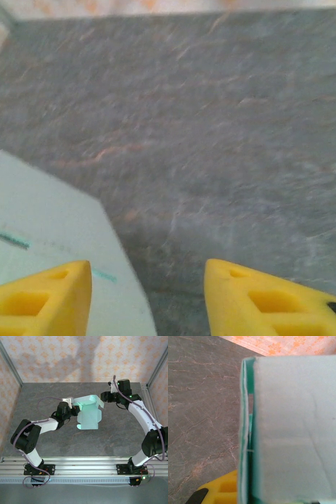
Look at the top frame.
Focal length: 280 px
3D distance between pixel (147, 296) and pixel (251, 139):
222 mm
lens-to-pixel (20, 84) distance:
584 mm
measured depth of pixel (147, 296):
326 mm
